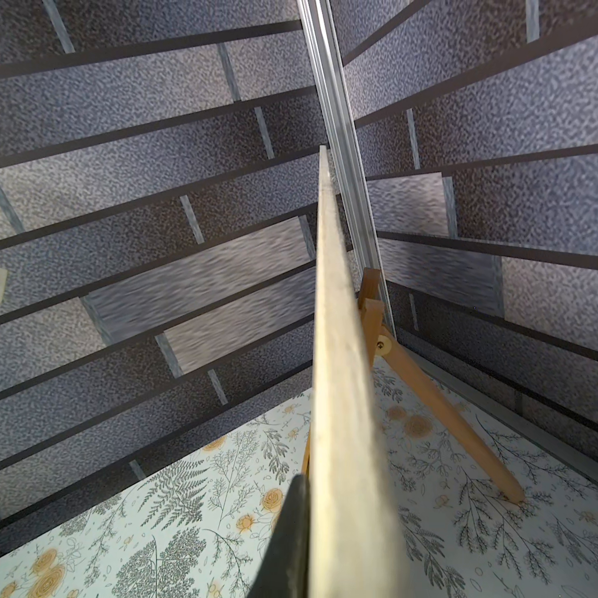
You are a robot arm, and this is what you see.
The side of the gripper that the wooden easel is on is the right.
